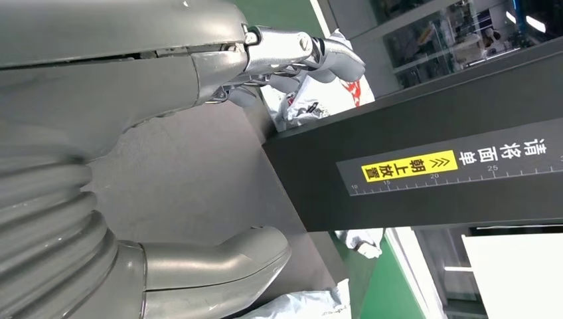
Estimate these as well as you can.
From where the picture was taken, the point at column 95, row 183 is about 20.3 cm away.
